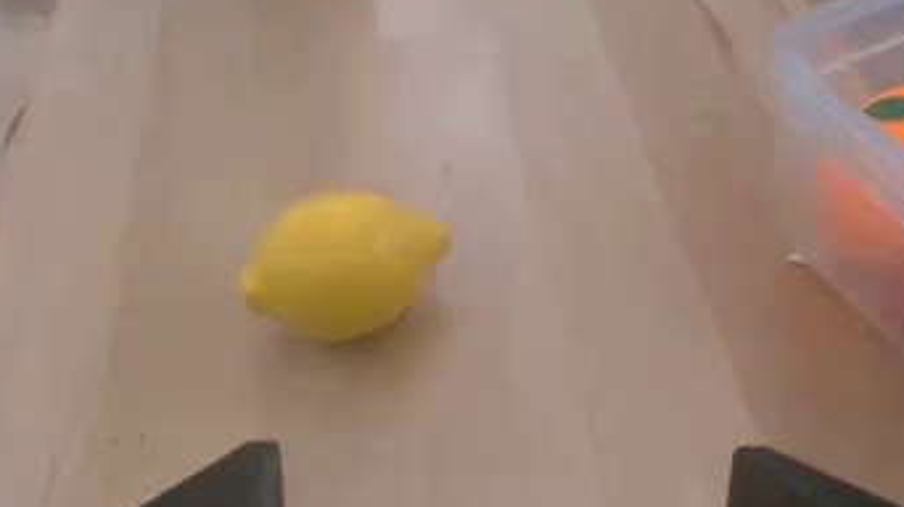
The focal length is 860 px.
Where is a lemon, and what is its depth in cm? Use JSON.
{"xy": [350, 260], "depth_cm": 24.0}
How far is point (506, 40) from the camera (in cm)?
36.2
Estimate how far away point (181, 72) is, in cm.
35.3
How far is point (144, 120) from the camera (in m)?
0.335
